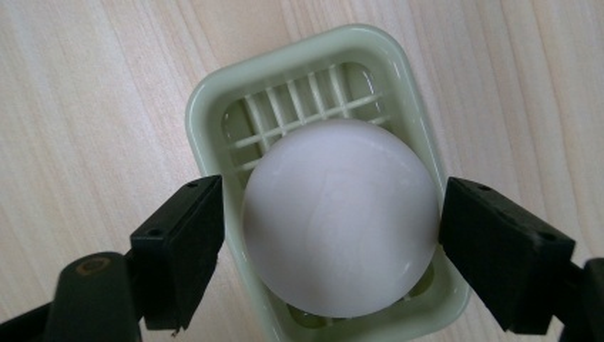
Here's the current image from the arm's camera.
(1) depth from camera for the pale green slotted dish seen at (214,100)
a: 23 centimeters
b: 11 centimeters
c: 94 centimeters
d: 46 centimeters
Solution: b
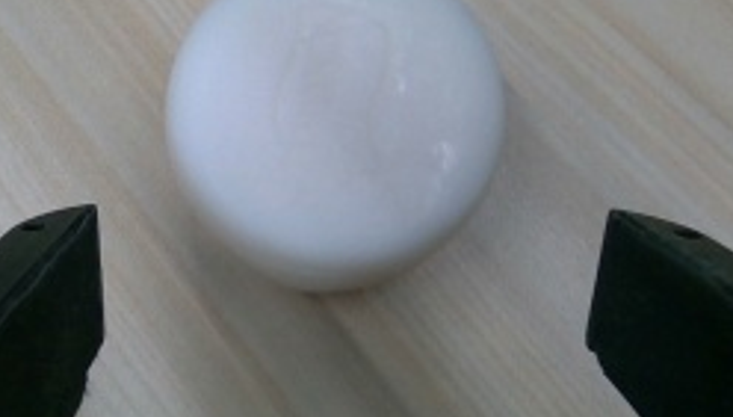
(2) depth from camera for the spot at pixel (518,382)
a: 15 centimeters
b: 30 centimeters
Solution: a
